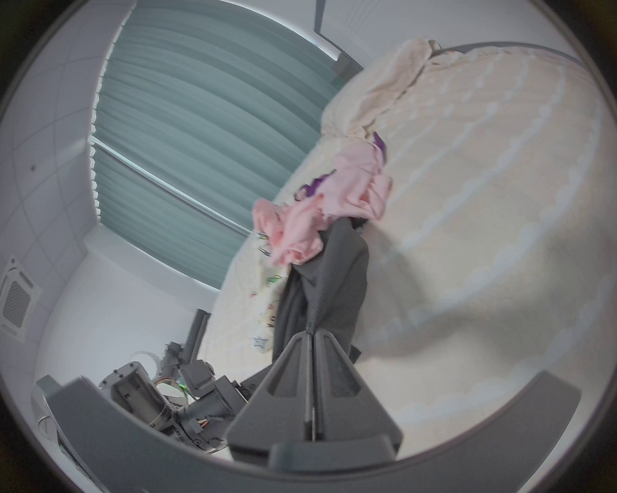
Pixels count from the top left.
Input: Is the spot at pixel (273, 117) farther from the camera than the spot at pixel (368, 151)? True or false?
Output: true
Input: i need the depth for the spot at pixel (314, 230)
Output: 26 centimetres
Input: Depth of the spot at pixel (186, 313) from the viewer?
Output: 232 centimetres
Input: Where along the depth axis is the spot at pixel (177, 221), counting from the camera?
Output: 175 centimetres
Input: What's the range from the camera to the spot at pixel (177, 224)?
Output: 179 centimetres
Input: depth of the spot at pixel (170, 185)
Output: 142 centimetres
Input: How far is it from the spot at pixel (273, 117) over to the spot at pixel (314, 230)?
Output: 134 centimetres
